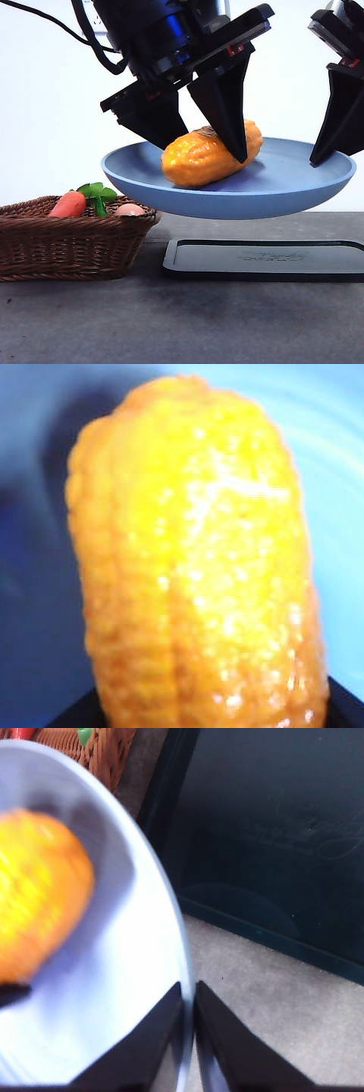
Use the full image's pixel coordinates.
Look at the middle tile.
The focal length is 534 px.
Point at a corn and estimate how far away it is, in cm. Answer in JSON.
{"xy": [199, 628], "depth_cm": 9.4}
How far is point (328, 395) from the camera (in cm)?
17.6
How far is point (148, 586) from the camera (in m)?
0.09
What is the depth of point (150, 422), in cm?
9.5
